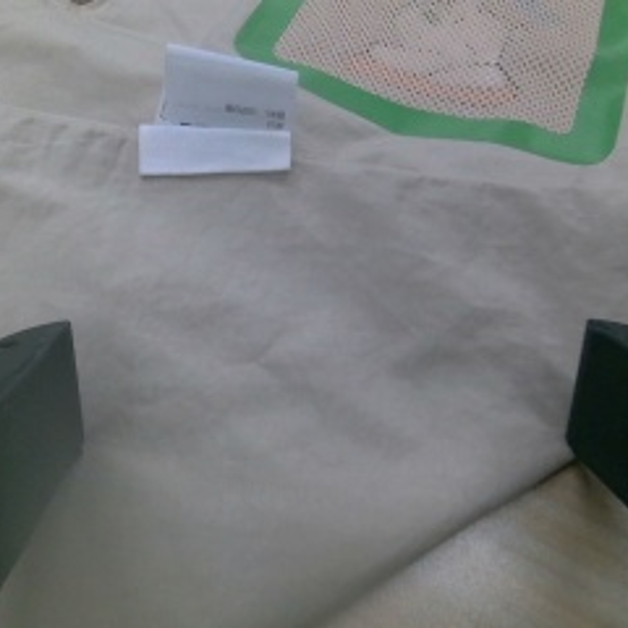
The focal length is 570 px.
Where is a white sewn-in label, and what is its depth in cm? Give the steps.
Position in the image: (226, 92)
Edges: (165, 84), (294, 102)
Size in the image = √((294 - 165)² + (102 - 84)²) = 130 px
Physical size ≈ 2.6 cm
Depth = focal length · physical size / size in the image = 570 · 2.6 / 130 = 11.4 cm
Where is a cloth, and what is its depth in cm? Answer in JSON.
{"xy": [331, 310], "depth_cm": 10.6}
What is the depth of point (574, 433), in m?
0.091
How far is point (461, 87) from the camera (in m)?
0.138
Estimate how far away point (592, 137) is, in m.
0.128
